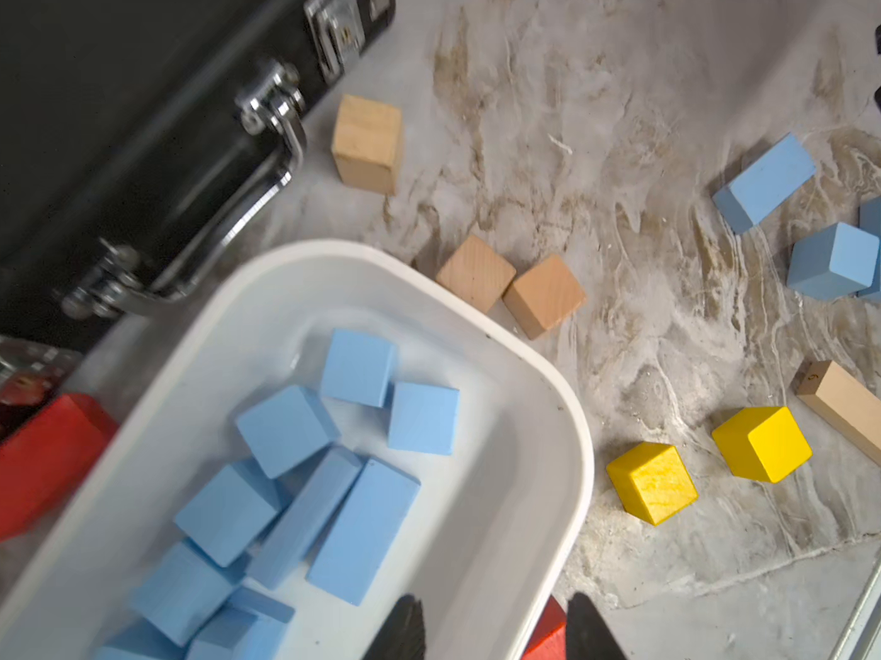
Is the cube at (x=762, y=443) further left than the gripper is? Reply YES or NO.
NO

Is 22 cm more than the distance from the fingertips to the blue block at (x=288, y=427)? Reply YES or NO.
YES

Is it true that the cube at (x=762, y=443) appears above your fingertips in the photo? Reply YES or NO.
YES

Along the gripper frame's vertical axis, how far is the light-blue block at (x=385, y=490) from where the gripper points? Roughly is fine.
5 cm down

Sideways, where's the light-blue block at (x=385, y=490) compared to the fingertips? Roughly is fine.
5 cm left

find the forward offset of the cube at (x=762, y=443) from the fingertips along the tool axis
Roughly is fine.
12 cm

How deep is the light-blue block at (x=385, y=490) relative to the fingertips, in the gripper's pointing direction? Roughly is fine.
10 cm

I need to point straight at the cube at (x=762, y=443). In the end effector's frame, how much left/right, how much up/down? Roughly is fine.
14 cm right; 5 cm down

